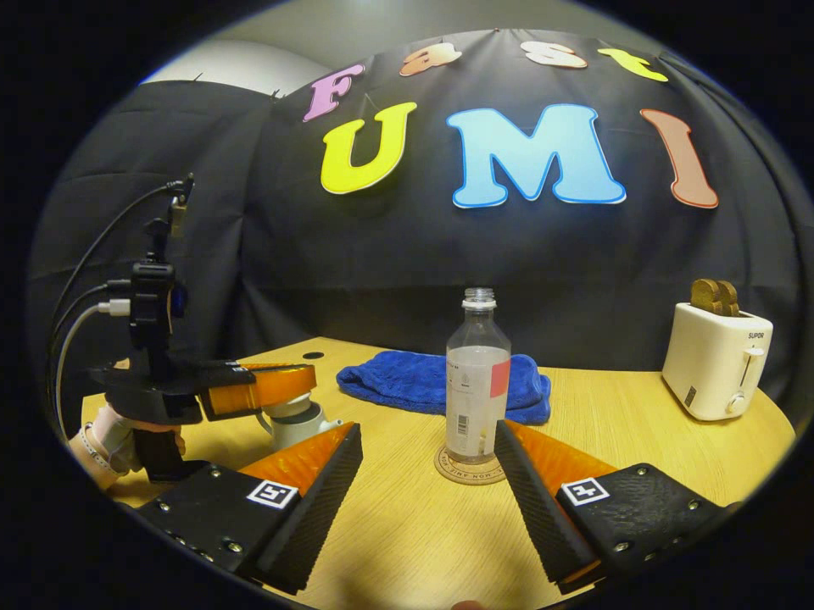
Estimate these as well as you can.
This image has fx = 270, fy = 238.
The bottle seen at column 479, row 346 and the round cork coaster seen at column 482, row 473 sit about 155 mm from each other.
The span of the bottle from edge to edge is 55 mm.
